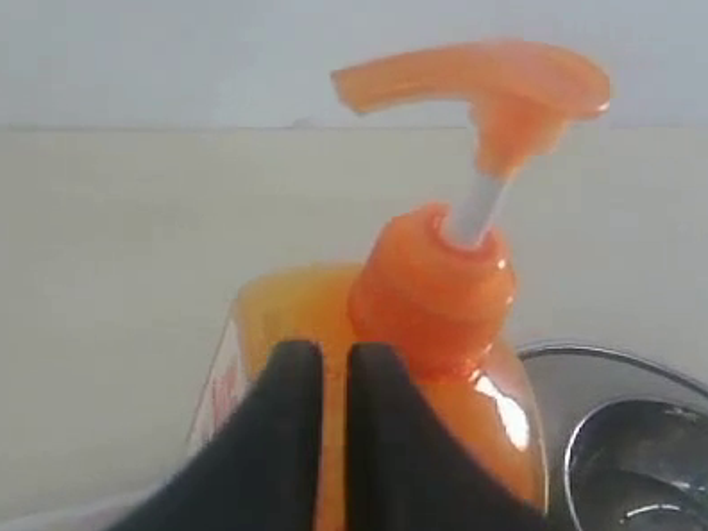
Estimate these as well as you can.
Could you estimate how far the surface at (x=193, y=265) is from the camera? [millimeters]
~558 mm
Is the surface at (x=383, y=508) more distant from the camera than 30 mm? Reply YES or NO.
YES
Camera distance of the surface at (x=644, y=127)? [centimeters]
~87.6 cm
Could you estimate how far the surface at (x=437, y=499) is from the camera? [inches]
~3.1 in
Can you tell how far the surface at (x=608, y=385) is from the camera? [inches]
~18.4 in
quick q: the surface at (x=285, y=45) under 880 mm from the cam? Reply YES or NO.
YES
